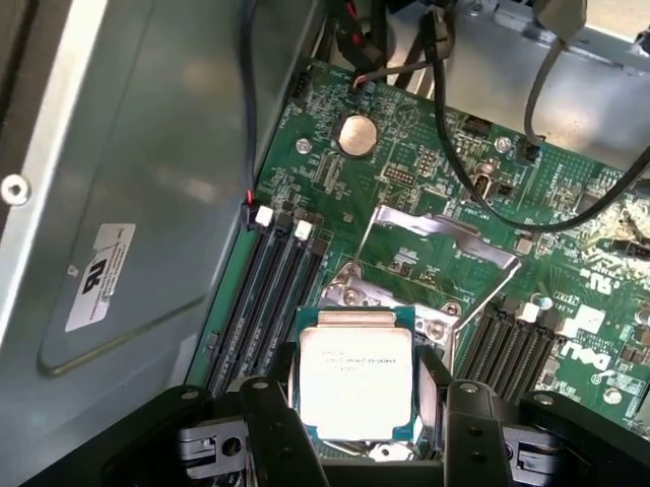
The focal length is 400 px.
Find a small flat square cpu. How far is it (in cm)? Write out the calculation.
Position in the image: (354, 371)
Endpoints: (355, 326), (355, 440)
Span in the image = 440 - 326 = 114 px
True span ≈ 3.9 cm
Depth = focal length × true span / span in the image = 400 × 3.9 / 114 = 13.7 cm
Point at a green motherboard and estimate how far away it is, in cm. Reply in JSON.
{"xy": [407, 152], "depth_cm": 20.5}
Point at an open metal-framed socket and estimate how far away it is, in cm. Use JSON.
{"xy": [390, 294], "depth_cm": 19.6}
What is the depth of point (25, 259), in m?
0.064
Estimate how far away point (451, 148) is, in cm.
17.3
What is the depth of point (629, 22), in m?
0.117
